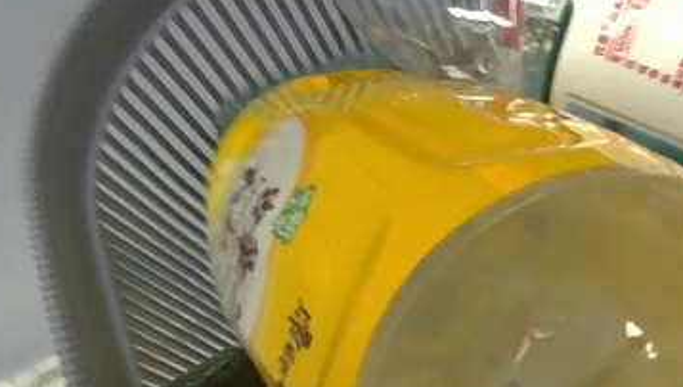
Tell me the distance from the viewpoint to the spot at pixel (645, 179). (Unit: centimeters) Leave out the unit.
11.3
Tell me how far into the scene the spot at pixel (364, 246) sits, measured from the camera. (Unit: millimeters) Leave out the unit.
124
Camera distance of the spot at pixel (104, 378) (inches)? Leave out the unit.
7.7
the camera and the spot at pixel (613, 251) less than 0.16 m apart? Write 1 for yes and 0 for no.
1
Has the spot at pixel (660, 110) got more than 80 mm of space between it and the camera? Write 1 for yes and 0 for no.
1
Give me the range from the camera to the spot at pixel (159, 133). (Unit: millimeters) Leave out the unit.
247
